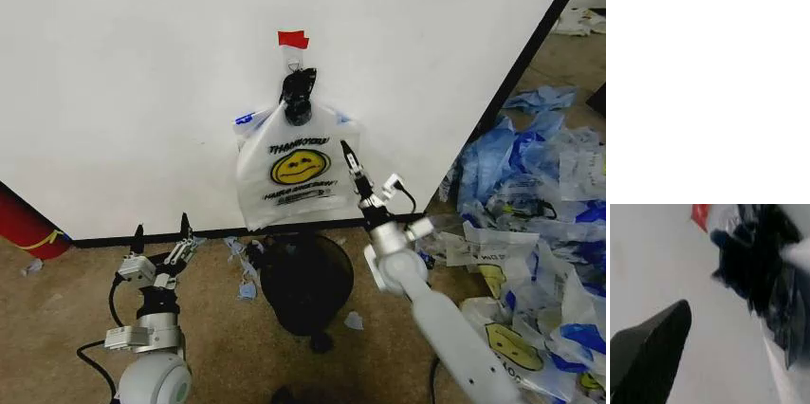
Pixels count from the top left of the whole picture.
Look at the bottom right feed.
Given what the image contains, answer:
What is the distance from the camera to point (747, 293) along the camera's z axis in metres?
0.251

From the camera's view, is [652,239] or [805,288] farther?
[652,239]

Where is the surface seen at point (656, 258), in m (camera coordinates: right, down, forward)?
(-0.071, -0.048, 0.427)

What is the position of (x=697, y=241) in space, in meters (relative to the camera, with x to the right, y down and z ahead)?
(-0.013, -0.054, 0.343)

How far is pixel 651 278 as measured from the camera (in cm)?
45.9

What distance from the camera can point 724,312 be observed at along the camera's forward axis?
35.1cm

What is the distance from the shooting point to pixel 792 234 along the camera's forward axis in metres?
0.228

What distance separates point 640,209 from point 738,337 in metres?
0.189

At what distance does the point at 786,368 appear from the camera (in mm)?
234

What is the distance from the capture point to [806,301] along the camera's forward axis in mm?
202

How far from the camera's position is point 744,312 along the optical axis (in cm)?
32.1

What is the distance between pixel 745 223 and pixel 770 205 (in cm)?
2.6

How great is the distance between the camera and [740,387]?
1.267 feet

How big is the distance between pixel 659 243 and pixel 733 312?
13.6 centimetres

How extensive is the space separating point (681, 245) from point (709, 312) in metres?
0.072
